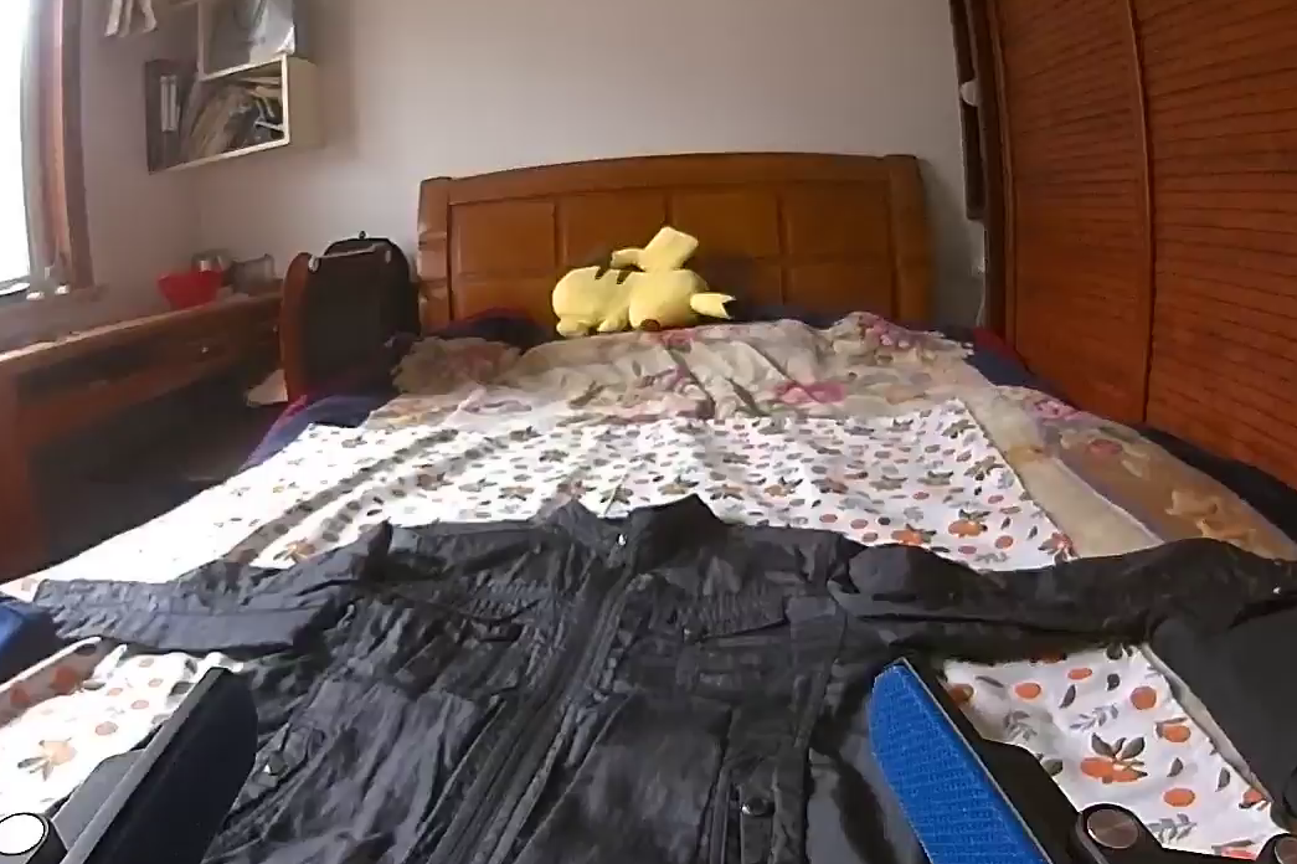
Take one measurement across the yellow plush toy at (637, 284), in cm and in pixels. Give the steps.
Actual size ≈ 37.6 cm
Endpoints: (553, 301), (694, 273)
Size in pixels = √((694 - 553)² + (301 - 273)²) = 144 px
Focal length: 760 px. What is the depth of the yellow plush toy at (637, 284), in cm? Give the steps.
Depth = focal length × actual size / size in pixels = 760 × 37.6 / 144 = 198.4 cm
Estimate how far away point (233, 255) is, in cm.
242.0
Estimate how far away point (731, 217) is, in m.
2.039
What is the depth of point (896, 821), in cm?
33.1
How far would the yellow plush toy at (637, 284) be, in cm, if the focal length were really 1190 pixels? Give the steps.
Depth = focal length × actual size / size in pixels = 1190 × 37.6 / 144 = 310.7 cm
